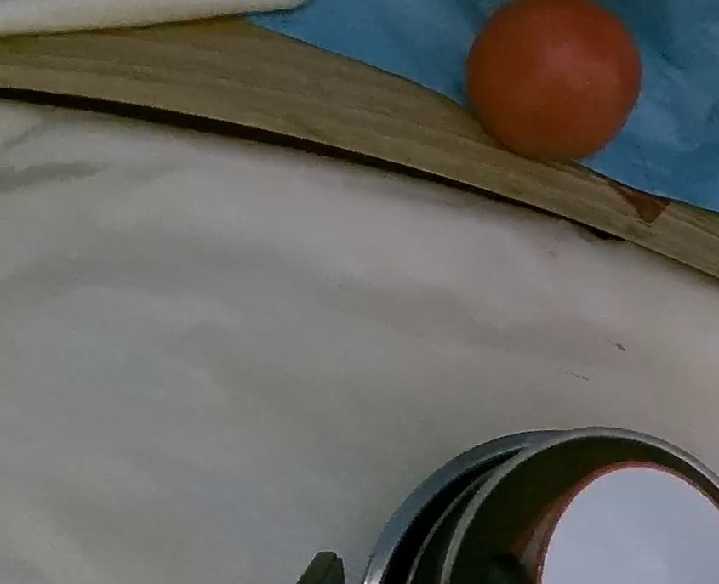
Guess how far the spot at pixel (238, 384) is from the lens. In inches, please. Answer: Estimated at 9.0 inches.
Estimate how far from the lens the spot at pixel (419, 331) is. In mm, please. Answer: Maybe 262 millimetres.
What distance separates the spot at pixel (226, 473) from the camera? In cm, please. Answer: It's roughly 20.7 centimetres from the lens.
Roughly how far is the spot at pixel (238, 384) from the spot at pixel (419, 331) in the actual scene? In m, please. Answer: The distance is about 0.078 metres.
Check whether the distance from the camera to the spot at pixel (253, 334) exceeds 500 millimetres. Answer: no
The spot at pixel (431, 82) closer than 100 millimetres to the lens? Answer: no
